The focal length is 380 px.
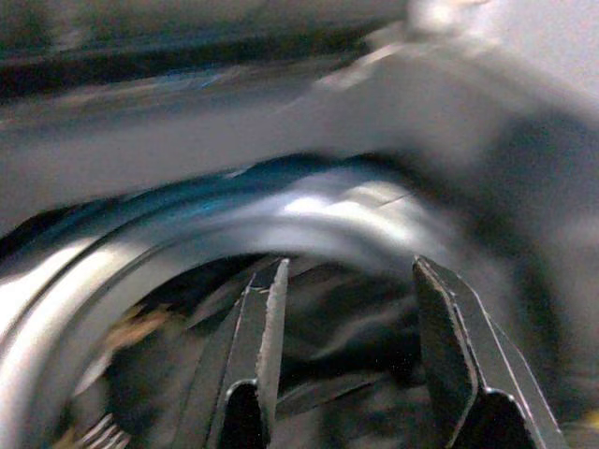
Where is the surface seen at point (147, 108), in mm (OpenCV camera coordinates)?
(-100, -75, 245)

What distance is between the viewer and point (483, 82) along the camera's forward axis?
0.887 ft

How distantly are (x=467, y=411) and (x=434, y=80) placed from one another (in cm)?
26.9

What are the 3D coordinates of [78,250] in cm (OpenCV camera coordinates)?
(-18.7, 2.2, 31.6)

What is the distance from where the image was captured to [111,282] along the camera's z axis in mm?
336

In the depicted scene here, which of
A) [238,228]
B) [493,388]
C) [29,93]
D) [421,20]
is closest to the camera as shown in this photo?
[493,388]

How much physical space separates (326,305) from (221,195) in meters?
0.156

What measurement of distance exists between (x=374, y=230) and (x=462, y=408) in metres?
0.328

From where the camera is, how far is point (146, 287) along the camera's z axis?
353 mm

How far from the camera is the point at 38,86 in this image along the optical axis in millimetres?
226

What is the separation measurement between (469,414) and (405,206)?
1.084 ft

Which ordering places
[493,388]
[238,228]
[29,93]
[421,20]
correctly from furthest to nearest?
[238,228] > [421,20] > [29,93] > [493,388]

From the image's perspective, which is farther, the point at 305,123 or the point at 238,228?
the point at 238,228

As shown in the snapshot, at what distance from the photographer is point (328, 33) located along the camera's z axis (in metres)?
0.274

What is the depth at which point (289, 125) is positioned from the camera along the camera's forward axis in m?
0.290

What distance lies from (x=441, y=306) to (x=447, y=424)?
0.024m

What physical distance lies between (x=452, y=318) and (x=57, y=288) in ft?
1.070

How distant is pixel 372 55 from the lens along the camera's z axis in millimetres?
273

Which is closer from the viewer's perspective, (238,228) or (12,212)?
(12,212)

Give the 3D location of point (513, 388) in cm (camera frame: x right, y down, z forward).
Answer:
(3.6, 2.8, 6.4)

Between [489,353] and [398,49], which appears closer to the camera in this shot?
[489,353]

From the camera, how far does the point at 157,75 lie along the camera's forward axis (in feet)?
0.803

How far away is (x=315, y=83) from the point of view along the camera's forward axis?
10.75 inches
